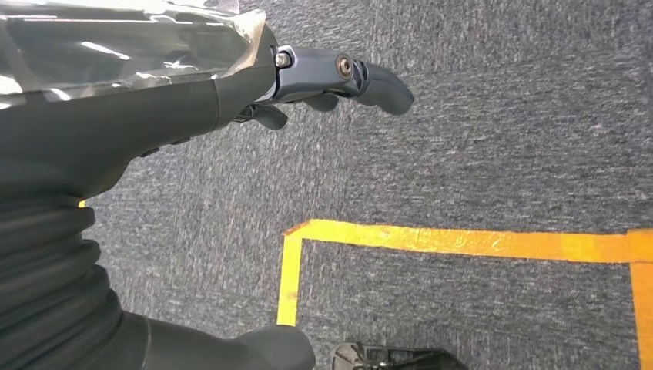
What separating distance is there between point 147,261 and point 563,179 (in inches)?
29.48

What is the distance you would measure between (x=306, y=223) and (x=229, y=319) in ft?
0.731

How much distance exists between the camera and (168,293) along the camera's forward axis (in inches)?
25.12

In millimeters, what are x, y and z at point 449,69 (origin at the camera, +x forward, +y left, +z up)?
(561, -205, 201)

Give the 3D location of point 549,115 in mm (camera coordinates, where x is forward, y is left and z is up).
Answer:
(498, -335, 110)

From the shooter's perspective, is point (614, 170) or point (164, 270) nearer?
point (614, 170)

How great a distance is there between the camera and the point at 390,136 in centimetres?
56.6

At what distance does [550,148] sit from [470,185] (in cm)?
12.5

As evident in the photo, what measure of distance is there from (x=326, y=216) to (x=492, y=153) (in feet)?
0.932

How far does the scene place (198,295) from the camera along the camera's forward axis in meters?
0.617

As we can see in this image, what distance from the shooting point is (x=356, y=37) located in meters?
0.628

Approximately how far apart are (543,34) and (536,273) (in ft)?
1.232

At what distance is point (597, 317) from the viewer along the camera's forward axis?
42.8 centimetres

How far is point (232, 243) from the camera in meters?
0.618

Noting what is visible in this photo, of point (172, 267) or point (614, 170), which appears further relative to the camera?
point (172, 267)

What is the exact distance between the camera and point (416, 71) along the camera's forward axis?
57.7 centimetres

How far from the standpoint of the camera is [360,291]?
52.9cm

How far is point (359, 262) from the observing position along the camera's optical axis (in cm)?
53.9

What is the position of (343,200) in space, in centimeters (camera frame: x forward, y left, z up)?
(56.9, -2.6, -2.0)

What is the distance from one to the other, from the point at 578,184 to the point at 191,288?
665 mm
